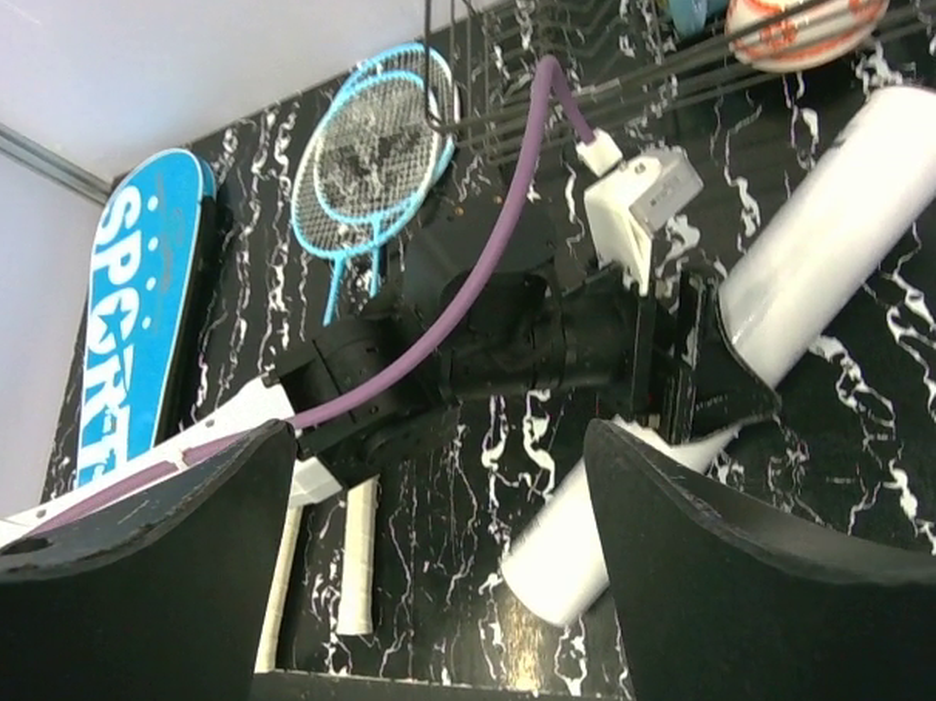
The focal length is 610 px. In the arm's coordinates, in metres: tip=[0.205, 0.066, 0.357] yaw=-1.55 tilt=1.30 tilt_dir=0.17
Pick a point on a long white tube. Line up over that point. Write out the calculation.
Long white tube: at (871, 182)
Going straight down, the gripper lands at: (682, 547)
Error right in the picture ≈ 0.155 m
Error up in the picture ≈ 0.196 m
Picture right, in the arm's axes = (cos(yaw), sin(yaw)) = (cos(-1.55), sin(-1.55)) = (0.021, -1.000)
Picture up, in the arm's axes = (-sin(yaw), cos(yaw)) = (1.000, 0.021)
Move = error right × picture right + error up × picture up = 0.155 × (0.021, -1.000) + 0.196 × (1.000, 0.021) = (0.199, -0.151) m
Goal = tip + move = (0.205, 0.066) + (0.199, -0.151) = (0.404, -0.085) m
Distance to move = √(0.199² + (-0.151)²) = 0.250 m
Already lined up (within 0.02 m)? 0.250 ≥ 0.02, so no
